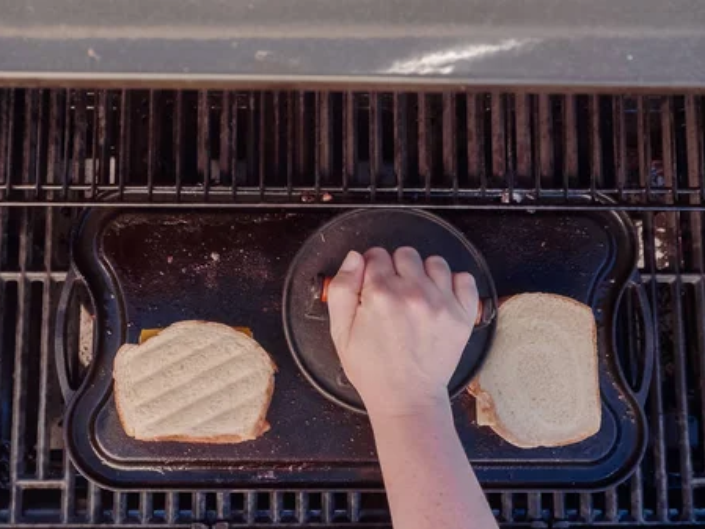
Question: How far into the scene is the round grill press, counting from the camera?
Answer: 98.4 cm

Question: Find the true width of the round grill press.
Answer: 17.9 cm

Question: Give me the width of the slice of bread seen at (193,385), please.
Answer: 13.5 cm

